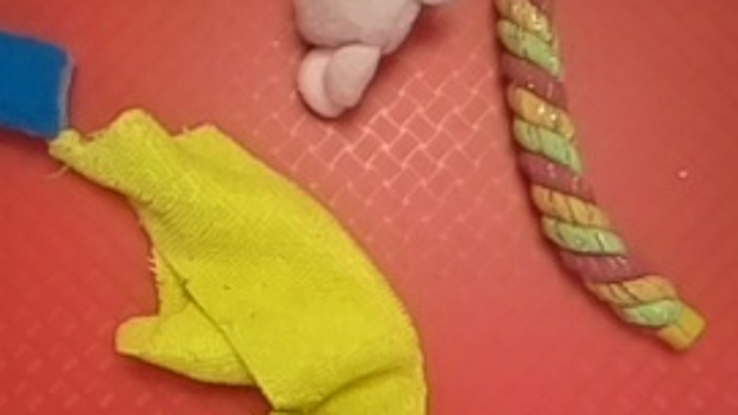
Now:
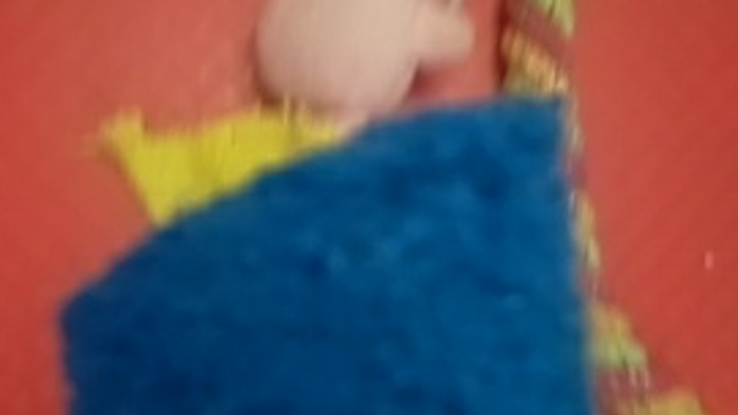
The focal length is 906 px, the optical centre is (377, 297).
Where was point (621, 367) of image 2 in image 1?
[601, 256]
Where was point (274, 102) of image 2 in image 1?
[311, 46]
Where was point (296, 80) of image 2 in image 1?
[321, 18]
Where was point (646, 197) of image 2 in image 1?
[623, 120]
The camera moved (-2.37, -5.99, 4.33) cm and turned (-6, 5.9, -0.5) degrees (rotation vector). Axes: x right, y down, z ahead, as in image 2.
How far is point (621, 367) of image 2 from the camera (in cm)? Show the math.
In image 1: (601, 256)
Lens distortion: small
Without the rotation = (601, 256) rotated by (6, -5.9, 0.5) degrees = (507, 163)
Disparity in y = 163 - 367 = -204 px
Pixels from centre = 163 - 297 = -134 px
Depth = (focal length * move down - pixels from centre * move ahead) / disparity = (906 * (-5.99) - (-134) * 4.33) / (-204) = (-5426.94 - (-580.22)) / (-204) = -4846.72 / (-204) = 23.8 cm
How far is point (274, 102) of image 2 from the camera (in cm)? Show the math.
In image 1: (311, 46)
Lens distortion: small
Without the rotation = (311, 46) rotated by (6, -5.9, 0.5) degrees = (215, -65)
Disparity in y = -65 - 102 = -167 px
Pixels from centre = -65 - 297 = -362 px
Depth = (focal length * move down - pixels from centre * move ahead) / disparity = (906 * (-5.99) - (-362) * 4.33) / (-167) = (-5426.94 - (-1567.46)) / (-167) = -3859.48 / (-167) = 23.1 cm
